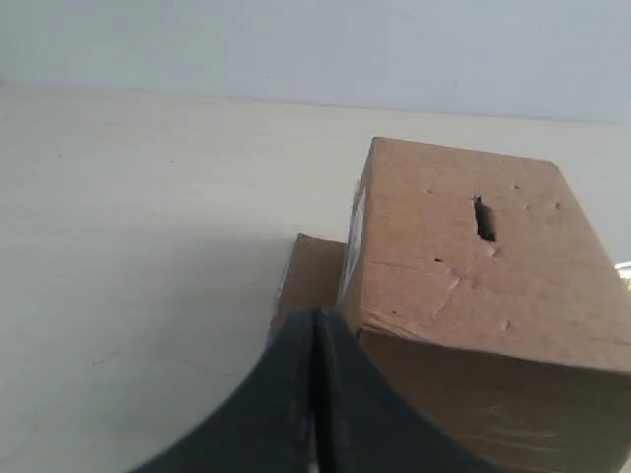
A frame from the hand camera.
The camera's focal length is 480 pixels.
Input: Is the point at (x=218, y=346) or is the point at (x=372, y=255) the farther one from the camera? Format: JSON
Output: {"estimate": "point at (x=218, y=346)"}
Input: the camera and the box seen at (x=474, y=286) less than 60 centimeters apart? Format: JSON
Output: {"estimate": true}
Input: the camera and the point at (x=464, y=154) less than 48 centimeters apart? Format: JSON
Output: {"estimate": true}
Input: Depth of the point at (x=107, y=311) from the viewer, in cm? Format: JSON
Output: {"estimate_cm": 34.1}
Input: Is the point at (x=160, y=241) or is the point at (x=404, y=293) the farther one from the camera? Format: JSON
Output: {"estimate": "point at (x=160, y=241)"}
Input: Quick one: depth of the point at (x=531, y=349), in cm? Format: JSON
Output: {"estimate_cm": 20.5}
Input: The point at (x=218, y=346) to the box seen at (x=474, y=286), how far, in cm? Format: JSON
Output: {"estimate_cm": 17.5}
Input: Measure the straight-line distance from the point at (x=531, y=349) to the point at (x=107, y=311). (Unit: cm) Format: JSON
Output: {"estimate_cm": 27.2}
